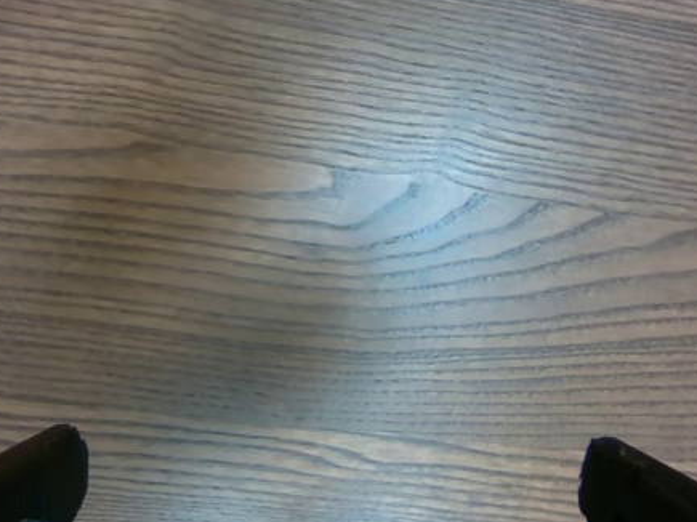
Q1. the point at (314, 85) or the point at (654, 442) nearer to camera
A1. The point at (314, 85).

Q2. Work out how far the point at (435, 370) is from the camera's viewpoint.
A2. 9.8 inches.

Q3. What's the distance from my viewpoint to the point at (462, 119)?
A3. 9.4 inches.

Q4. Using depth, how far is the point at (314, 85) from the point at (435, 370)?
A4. 5.6 inches.

